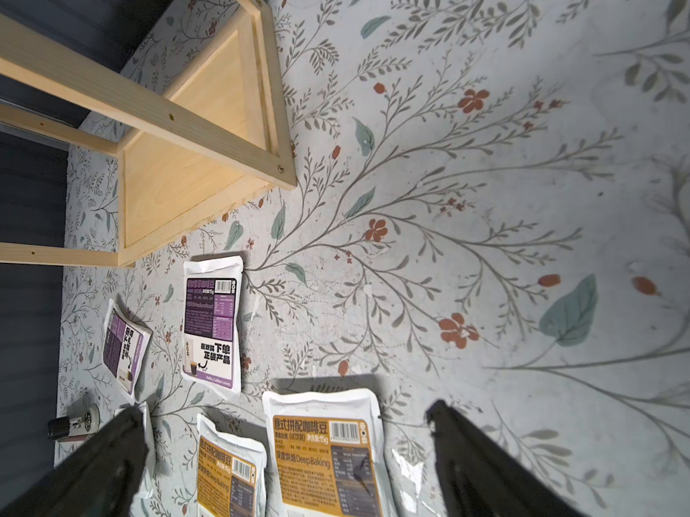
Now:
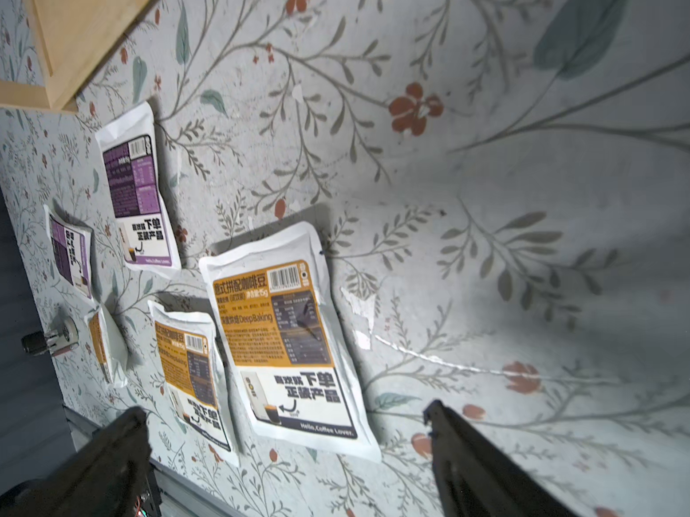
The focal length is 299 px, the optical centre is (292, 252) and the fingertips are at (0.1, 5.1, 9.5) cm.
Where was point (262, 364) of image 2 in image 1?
[312, 508]
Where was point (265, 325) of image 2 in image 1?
[322, 470]
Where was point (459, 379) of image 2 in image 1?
out of view
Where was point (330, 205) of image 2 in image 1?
[388, 377]
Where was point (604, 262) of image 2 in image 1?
[604, 482]
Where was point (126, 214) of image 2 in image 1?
[197, 333]
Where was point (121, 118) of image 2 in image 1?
[213, 260]
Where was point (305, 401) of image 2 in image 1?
out of view
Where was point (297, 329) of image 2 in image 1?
[353, 482]
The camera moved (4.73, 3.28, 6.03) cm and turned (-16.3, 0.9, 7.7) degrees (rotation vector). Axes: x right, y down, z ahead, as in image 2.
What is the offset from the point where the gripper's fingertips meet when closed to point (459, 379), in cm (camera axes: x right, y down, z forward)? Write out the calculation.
Match in image 1: out of view, so can't triangulate
Estimated depth ~ 13.1 cm
Right of the camera ~ 7.3 cm
Down from the camera ~ 5.2 cm
Offset = (right, down, depth) - fingertips = (7.3, 5.2, 13.1) - (0.1, 5.1, 9.5) = (7.2, 0.1, 3.6) cm
If I closed now, would that point be between the fingertips? no
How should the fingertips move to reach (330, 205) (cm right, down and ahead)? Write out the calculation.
Match in image 1: (388, 377)
Lens distortion: small, but non-square pixels can throw off triangulation
Estimated depth ~ 15.4 cm
Right of the camera = (x - centre x) * depth / focal length = (330 - 292) * 15.4 / 299 = 2.0 cm
Down from the camera = (y - centre y) * depth / focal length = (205 - 252) * 15.4 / 299 = -2.4 cm
Offset = (right, down, depth) - fingertips = (2.0, -2.4, 15.4) - (0.1, 5.1, 9.5) = (1.9, -7.5, 5.9) cm
If I closed now, would that point be between the fingertips? no
